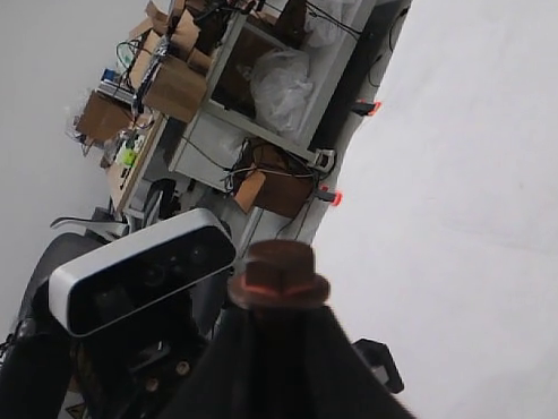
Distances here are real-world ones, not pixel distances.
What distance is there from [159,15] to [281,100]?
3.628 feet

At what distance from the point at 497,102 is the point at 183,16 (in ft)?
7.04

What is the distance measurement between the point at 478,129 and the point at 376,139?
0.585 ft

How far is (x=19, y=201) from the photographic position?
12.679ft

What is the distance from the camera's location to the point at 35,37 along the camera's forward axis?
378.1cm

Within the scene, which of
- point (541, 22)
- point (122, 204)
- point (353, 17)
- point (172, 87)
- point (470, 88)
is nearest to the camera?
point (541, 22)

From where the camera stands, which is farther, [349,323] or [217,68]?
[217,68]

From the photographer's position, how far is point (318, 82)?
2.59 metres

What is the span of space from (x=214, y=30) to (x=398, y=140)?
77.38 inches

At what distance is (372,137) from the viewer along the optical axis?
69.4 cm

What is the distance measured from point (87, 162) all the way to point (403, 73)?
365.5cm

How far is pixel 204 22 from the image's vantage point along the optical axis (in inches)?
94.21

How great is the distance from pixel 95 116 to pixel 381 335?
3.45 meters

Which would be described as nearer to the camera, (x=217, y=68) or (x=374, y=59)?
(x=217, y=68)

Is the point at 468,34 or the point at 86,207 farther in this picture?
the point at 86,207

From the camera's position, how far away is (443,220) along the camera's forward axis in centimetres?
51.7

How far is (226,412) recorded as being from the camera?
3.07 inches

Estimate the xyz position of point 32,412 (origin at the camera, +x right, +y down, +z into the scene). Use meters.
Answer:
(-0.102, 0.084, 0.235)

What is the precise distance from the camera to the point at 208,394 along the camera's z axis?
83mm

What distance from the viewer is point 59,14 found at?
12.515ft

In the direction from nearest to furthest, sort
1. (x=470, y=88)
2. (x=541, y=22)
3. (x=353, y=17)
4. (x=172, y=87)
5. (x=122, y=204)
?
(x=541, y=22), (x=470, y=88), (x=172, y=87), (x=353, y=17), (x=122, y=204)

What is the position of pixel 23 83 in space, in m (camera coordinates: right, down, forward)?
(-1.759, -0.868, 3.785)

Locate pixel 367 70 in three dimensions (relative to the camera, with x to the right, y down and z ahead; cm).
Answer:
(42.2, -66.3, 263.4)
